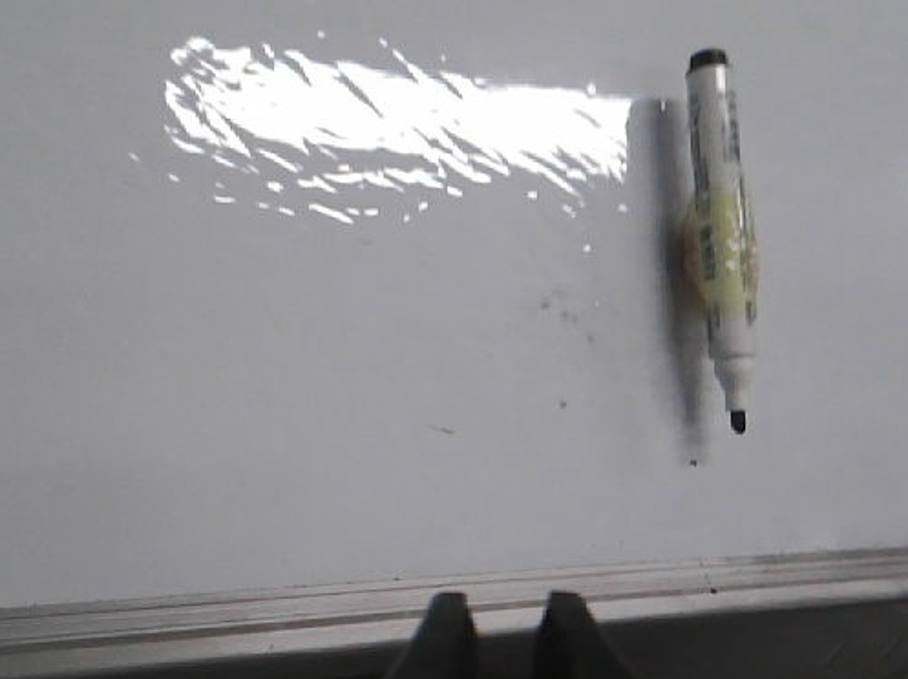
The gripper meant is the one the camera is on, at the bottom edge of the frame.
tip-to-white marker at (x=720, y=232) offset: 7.1 cm right / 2.1 cm up / 19.2 cm forward
